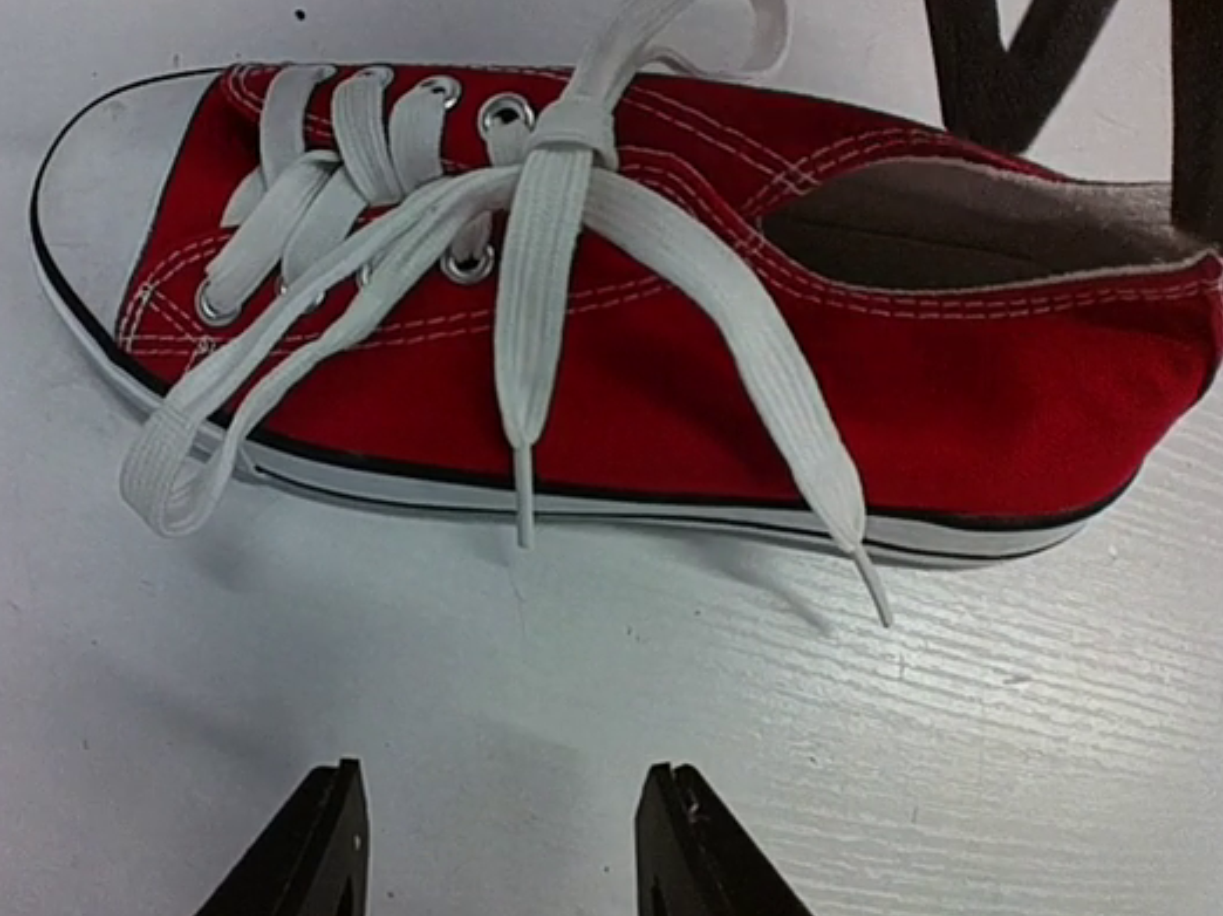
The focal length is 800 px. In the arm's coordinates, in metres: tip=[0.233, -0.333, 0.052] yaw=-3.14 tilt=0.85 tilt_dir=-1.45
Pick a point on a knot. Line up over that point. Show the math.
Knot: at (575, 120)
Spot straight below the gripper: (551, 767)
Offset right in the image ~ 0.011 m
Offset up in the image ~ 0.095 m
Image right, in the arm's axes = (cos(yaw), sin(yaw)) = (cos(-3.14), sin(-3.14)) = (-1.000, -0.002)
Image up, in the arm's axes = (-sin(yaw), cos(yaw)) = (0.002, -1.000)
Move = offset right * image right + offset up * image up = 0.011 * (-1.000, -0.002) + 0.095 * (0.002, -1.000) = (-0.011, -0.095) m
New position = tip + move = (0.233, -0.333) + (-0.011, -0.095) = (0.222, -0.428) m
Length of the move = sqrt((-0.011)**2 + (-0.095)**2) = 0.096 m
Lined up before moving (within 0.02 m)? 0.096 >= 0.02, so no
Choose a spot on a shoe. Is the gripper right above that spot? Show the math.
Shoe: at (446, 219)
Spot straight below the gripper: (551, 767)
Offset right in the image ~ -0.011 m
Offset up in the image ~ 0.089 m
Image right, in the arm's axes = (cos(yaw), sin(yaw)) = (cos(-3.14), sin(-3.14)) = (-1.000, -0.002)
Image up, in the arm's axes = (-sin(yaw), cos(yaw)) = (0.002, -1.000)
Move = offset right * image right + offset up * image up = -0.011 * (-1.000, -0.002) + 0.089 * (0.002, -1.000) = (0.011, -0.089) m
New position = tip + move = (0.233, -0.333) + (0.011, -0.089) = (0.244, -0.422) m
Length of the move = sqrt(0.011**2 + (-0.089)**2) = 0.090 m
Lined up (within 0.02 m)? 0.090 >= 0.02, so no
